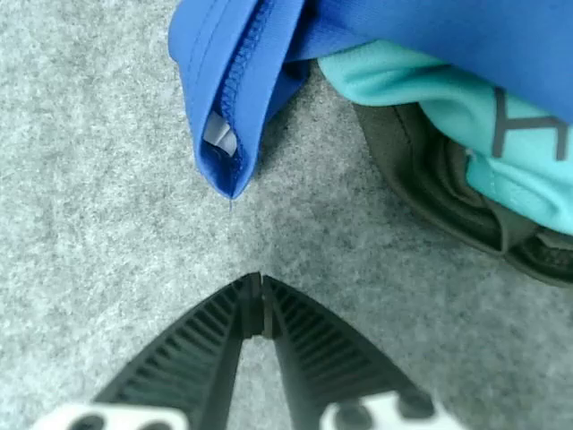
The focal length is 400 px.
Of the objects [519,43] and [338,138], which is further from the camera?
[338,138]

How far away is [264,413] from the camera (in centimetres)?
13.8

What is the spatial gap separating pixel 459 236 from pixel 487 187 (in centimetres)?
1.8

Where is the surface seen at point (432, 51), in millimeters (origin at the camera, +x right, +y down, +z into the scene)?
(32, -36, 89)

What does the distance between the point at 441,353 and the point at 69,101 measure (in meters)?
0.163

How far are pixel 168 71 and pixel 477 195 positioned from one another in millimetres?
117

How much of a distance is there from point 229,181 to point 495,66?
0.082 metres

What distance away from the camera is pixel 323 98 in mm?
146

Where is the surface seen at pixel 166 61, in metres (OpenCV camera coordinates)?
(-0.045, -0.058, 0.153)

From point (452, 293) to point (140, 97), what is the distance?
13.3 centimetres

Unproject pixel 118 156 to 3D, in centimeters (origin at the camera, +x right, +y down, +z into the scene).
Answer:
(-6.2, -2.2, 15.2)

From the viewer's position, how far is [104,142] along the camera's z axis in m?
0.153

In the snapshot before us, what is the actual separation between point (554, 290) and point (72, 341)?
6.61 inches

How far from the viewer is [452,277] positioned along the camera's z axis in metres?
0.137

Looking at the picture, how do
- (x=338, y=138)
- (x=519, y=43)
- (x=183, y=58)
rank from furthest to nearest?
(x=338, y=138)
(x=183, y=58)
(x=519, y=43)

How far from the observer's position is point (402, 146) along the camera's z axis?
131 mm

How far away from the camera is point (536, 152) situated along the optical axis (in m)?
0.095

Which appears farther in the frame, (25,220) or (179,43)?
(25,220)

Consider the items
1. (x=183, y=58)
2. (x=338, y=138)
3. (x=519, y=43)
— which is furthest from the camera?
(x=338, y=138)

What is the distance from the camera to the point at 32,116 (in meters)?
0.156

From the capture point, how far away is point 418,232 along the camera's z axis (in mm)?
139

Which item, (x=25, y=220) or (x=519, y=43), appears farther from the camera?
(x=25, y=220)

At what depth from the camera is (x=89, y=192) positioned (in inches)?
5.97
